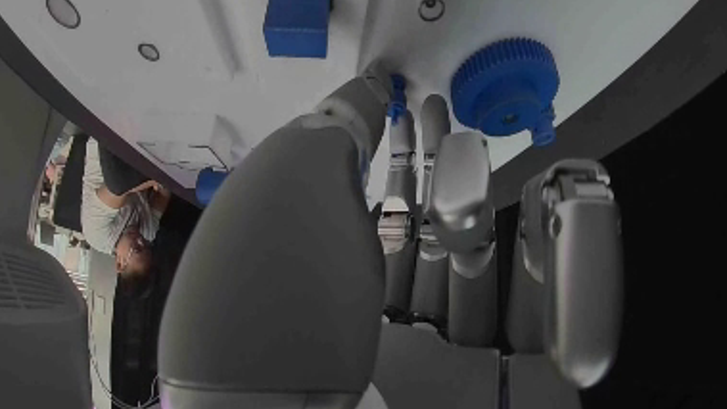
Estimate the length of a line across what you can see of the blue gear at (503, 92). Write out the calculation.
Actual span ~ 4.6 cm
Opposite edges: (500, 134), (508, 38)
Span in the image = sqrt((508 - 500)**2 + (134 - 38)**2) = 96 px
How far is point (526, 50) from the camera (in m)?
0.10
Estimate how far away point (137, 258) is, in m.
0.81
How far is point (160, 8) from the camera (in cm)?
8.1
